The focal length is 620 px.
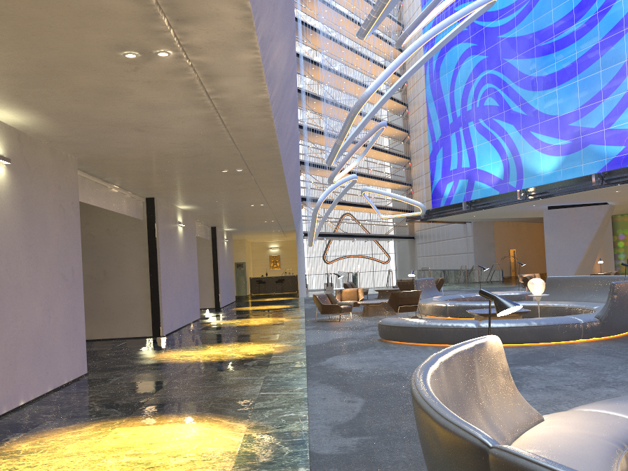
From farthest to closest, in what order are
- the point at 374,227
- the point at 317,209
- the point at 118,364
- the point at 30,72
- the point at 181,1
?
the point at 374,227 → the point at 317,209 → the point at 118,364 → the point at 30,72 → the point at 181,1

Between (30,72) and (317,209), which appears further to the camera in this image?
(317,209)

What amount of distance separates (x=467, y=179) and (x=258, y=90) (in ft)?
105

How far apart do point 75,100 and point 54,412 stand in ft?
11.6

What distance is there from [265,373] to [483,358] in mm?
5592

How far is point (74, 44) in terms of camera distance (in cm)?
521

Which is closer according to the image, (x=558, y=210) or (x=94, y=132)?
(x=94, y=132)

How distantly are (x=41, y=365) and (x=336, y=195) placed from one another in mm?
40770

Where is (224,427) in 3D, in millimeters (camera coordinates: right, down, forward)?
(-871, 1869, 5991)

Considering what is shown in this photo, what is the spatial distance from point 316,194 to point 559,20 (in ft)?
69.3

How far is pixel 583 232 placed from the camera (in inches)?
1270

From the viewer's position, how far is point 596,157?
27.5 m

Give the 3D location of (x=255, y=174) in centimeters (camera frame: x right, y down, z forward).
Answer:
(-119, -123, 1274)

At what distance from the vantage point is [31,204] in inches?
321

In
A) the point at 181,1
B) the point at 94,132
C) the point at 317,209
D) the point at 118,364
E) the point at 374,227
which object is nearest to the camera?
the point at 181,1

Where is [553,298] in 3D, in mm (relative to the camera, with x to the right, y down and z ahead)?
(5664, 1503, 14637)

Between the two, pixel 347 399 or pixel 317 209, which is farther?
pixel 317 209

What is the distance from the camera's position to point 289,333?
46.9 feet

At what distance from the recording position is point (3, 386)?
7097 millimetres

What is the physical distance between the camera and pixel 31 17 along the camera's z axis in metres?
4.65

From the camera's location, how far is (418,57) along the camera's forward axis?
56.9 m

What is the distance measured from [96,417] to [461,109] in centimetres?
3442

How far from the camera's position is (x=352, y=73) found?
171 feet
